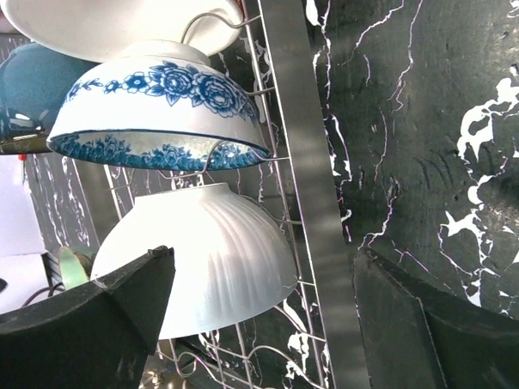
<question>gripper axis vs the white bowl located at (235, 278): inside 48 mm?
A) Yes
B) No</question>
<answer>A</answer>
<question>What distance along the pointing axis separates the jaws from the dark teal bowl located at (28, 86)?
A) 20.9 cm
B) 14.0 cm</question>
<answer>B</answer>
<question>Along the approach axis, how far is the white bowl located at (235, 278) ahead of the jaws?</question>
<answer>0.8 cm</answer>
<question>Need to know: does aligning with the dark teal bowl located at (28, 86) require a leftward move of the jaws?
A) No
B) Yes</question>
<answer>B</answer>
